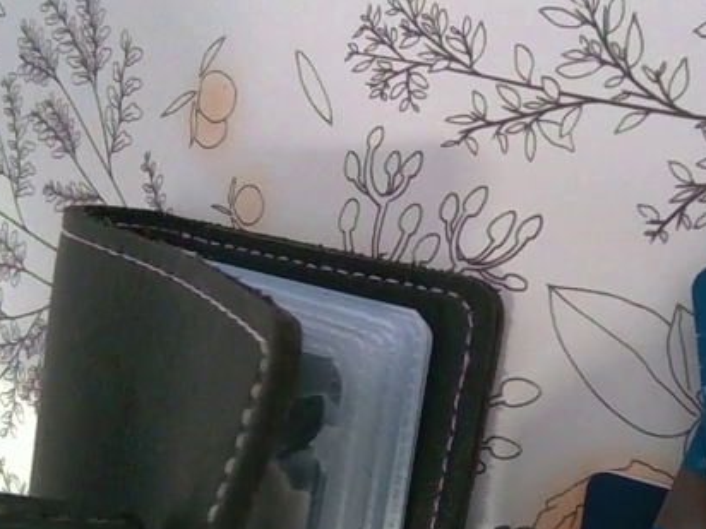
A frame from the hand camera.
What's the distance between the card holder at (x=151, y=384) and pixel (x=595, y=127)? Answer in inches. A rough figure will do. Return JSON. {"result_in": 3}
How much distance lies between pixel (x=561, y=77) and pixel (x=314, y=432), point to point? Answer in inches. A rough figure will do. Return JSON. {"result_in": 2}
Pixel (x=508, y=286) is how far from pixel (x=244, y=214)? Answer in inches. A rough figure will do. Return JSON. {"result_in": 2}
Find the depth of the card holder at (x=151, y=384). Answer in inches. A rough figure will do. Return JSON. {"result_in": 4}
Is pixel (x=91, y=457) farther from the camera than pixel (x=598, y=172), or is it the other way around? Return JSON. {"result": "pixel (x=91, y=457)"}
